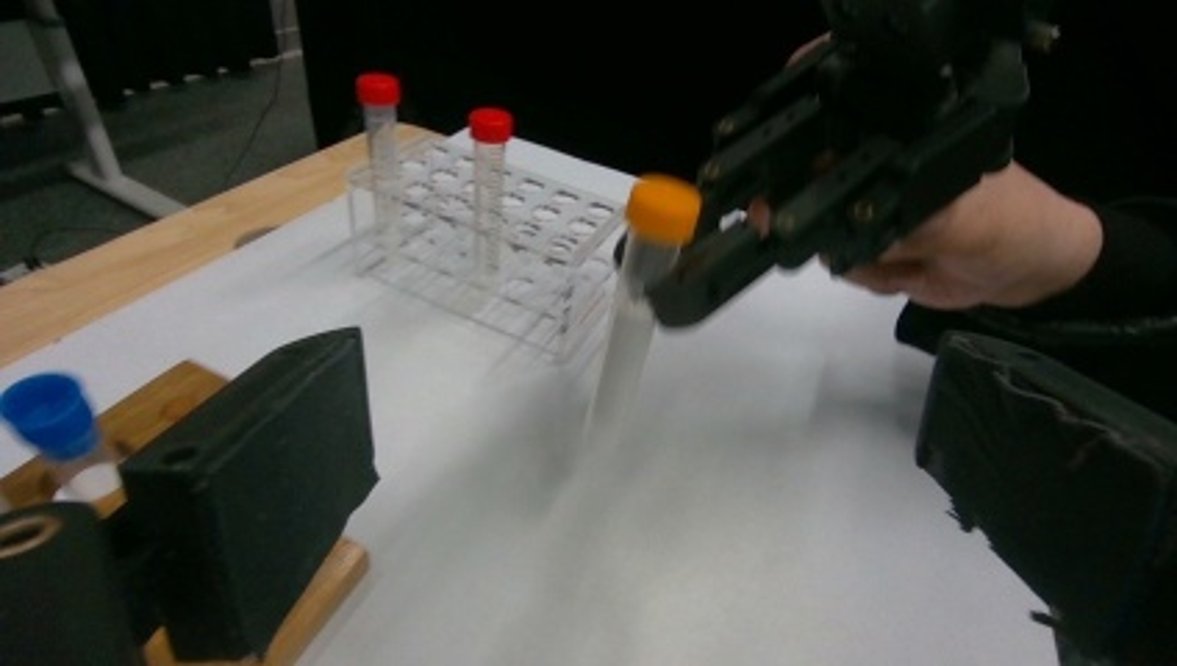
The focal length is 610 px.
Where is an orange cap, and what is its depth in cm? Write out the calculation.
Location: (664, 203)
Endpoints: (631, 200), (695, 218)
Span in pixels = sqrt((695 - 631)**2 + (218 - 200)**2) = 66 px
Physical span ~ 1.9 cm
Depth = focal length * physical span / span in pixels = 610 * 1.9 / 66 = 17.6 cm
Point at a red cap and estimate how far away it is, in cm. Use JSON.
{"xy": [492, 123], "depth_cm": 30.0}
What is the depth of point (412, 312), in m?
0.376
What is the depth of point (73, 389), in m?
0.148
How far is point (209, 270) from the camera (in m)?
0.380
